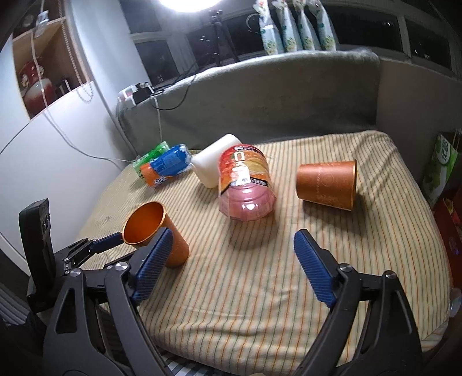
the pink-red bottle at (246,192) compared to the striped cushion at (241,310), nearer:
striped cushion
true width of the pink-red bottle at (246,192) (centimetres):
6.9
object length the pink-red bottle at (246,192) (centimetres):
11.6
direct distance the striped cushion at (241,310)–the pink-red bottle at (246,192) (centimetres):
14.6
